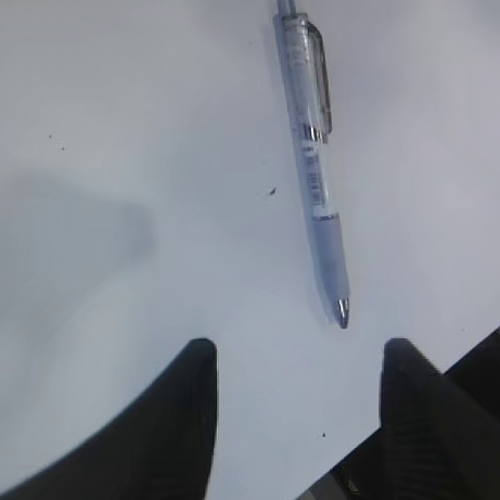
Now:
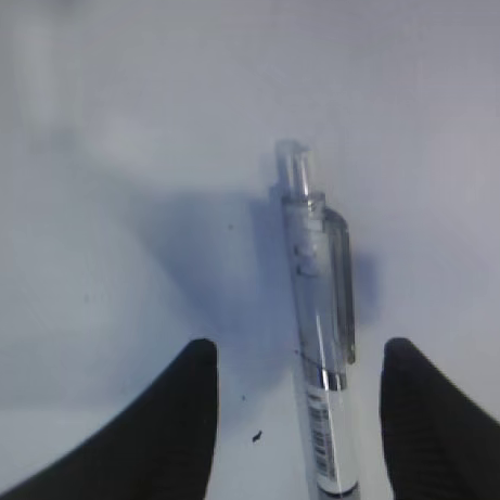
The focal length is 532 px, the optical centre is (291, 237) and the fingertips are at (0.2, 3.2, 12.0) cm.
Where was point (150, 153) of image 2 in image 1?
out of view
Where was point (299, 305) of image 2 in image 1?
[295, 88]
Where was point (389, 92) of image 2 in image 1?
out of view
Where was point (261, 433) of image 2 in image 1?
[275, 189]
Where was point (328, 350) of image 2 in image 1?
[313, 114]
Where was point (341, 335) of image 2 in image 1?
[322, 109]
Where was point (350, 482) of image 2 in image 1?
[334, 209]
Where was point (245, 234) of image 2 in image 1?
[259, 47]
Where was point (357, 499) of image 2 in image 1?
[339, 223]
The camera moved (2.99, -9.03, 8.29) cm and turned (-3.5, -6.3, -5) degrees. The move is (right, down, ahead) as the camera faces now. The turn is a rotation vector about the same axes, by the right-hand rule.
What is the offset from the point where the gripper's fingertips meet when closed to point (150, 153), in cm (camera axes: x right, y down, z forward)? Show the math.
Same point in image 1: out of view, so can't triangulate
Depth by eye ≈ 12.3 cm
Right of the camera = (x - centre x) * depth / focal length = (150 - 291) * 12.3 / 532 = -3.3 cm
Down from the camera = (y - centre y) * depth / focal length = (153 - 237) * 12.3 / 532 = -1.9 cm
From the fingertips = (right, down, depth) - fingertips = (-3.3, -1.9, 12.3) - (0.2, 3.2, 12.0) = (-3.5, -5.1, 0.3) cm
Would the fingertips close on that exact spot? no
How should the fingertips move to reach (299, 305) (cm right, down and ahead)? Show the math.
Same point in image 1: (295, 88)
Lens distortion: small
Corrected for the turn = (295, 88) rotated by (3.5, 6.3, 5) degrees = (369, 54)
Shift in y = 54 - 305 = -251 px
Pixels from centre = 54 - 237 = -183 px
Depth = (focal length * move down - pixels from centre * move ahead) / shift = (532 * (-9.03) - (-183) * 8.29) / (-251) = (-4803.96 - (-1517.07)) / (-251) = -3286.89 / (-251) = 13.1 cm
Right of the camera = (x - centre x) * depth / focal length = (299 - 291) * 13.1 / 532 = 0.2 cm
Down from the camera = (y - centre y) * depth / focal length = (305 - 237) * 13.1 / 532 = 1.7 cm
From the fingertips = (right, down, depth) - fingertips = (0.2, 1.7, 13.1) - (0.2, 3.2, 12.0) = (0.0, -1.5, 1.1) cm
Would the fingertips close on that exact spot? no
